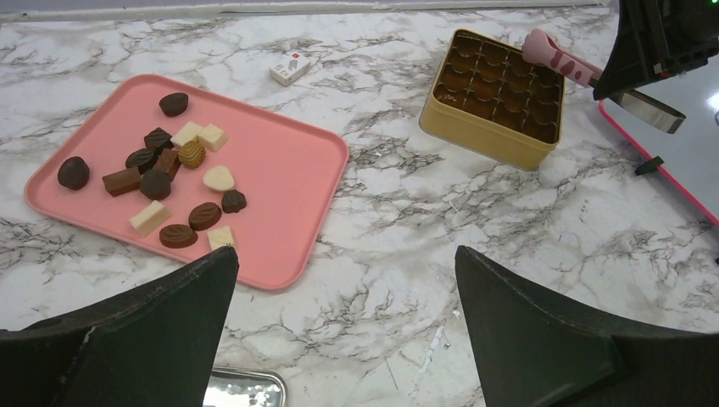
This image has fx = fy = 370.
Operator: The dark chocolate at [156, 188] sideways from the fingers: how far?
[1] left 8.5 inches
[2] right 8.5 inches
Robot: 1
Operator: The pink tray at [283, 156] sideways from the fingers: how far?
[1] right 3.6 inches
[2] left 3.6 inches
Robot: 2
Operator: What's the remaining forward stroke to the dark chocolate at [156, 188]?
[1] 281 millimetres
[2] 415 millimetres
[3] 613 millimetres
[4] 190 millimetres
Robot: 4
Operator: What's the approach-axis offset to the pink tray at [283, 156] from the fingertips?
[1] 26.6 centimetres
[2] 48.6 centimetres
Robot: 1
